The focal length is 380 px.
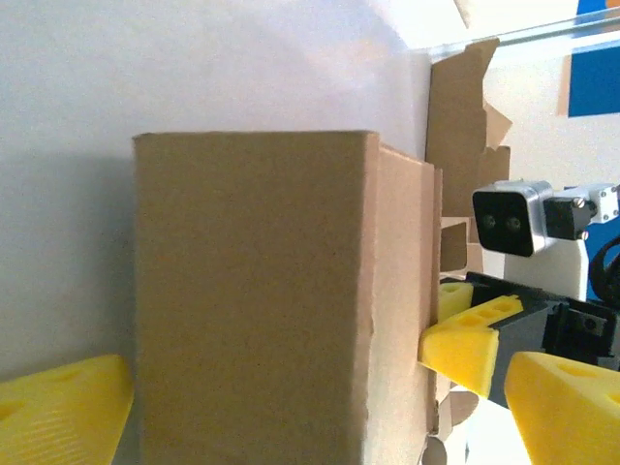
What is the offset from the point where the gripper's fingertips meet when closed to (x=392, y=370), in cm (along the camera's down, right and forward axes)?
(1.7, 2.9, 4.8)

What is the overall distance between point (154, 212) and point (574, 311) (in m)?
0.224

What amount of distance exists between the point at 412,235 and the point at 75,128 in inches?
4.64

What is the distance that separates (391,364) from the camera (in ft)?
0.459

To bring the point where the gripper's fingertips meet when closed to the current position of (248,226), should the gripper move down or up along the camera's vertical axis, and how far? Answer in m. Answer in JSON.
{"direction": "up", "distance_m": 0.036}

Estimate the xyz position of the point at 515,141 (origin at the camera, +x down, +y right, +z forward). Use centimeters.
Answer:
(-15.4, 35.1, 64.6)

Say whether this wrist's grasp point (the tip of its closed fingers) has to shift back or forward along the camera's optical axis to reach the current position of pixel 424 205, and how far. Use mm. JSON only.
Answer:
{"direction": "forward", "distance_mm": 79}

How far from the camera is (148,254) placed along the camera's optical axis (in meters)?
0.079

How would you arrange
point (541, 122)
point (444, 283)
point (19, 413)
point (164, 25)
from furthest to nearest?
point (541, 122) → point (444, 283) → point (164, 25) → point (19, 413)

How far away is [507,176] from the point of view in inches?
21.62

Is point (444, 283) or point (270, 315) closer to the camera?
point (270, 315)

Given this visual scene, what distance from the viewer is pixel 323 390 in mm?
71

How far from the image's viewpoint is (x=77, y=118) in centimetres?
9.3

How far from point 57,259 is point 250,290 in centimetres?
5.2

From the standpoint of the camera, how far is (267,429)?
0.075 meters

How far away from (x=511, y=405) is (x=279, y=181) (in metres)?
0.079

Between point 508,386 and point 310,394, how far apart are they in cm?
5.4

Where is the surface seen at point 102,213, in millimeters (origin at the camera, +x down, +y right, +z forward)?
(-5, -55, 99)

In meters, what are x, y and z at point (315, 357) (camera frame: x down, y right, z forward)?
(0.024, 0.001, 0.071)

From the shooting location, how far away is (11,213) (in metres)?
0.082

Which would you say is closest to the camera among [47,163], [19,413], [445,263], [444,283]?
[19,413]

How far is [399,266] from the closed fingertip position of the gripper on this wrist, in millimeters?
58

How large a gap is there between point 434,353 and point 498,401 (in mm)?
39

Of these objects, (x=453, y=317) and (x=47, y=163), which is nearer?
(x=47, y=163)

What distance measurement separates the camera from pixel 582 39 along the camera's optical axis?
0.576m

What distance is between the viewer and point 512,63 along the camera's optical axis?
2.101 feet

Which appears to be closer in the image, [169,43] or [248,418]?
[248,418]
